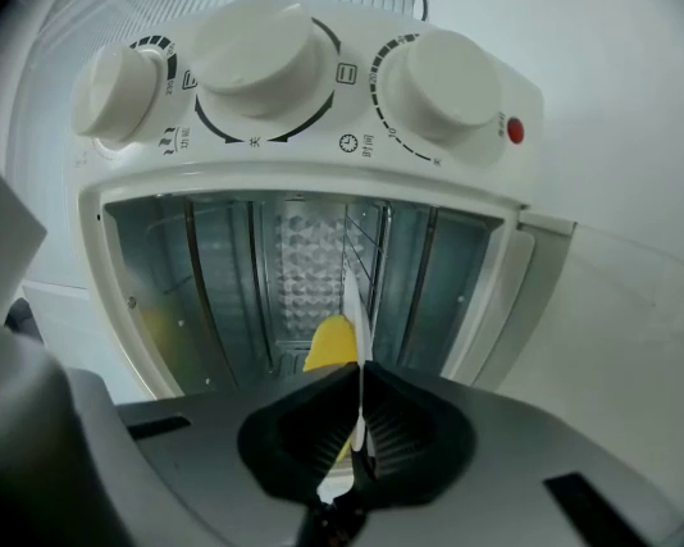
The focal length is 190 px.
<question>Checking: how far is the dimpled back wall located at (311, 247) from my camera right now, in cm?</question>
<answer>Estimated at 33.6 centimetres.</answer>
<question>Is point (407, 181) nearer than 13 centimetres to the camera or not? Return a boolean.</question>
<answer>true</answer>
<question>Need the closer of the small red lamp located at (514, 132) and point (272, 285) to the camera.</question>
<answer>The small red lamp located at (514, 132), by the look of it.</answer>
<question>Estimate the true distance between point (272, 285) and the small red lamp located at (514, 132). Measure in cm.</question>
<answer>I'd say 37.9 centimetres.</answer>
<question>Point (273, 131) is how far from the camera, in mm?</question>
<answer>53 millimetres, roughly.</answer>
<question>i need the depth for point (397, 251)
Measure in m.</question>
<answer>Close to 0.273 metres.</answer>
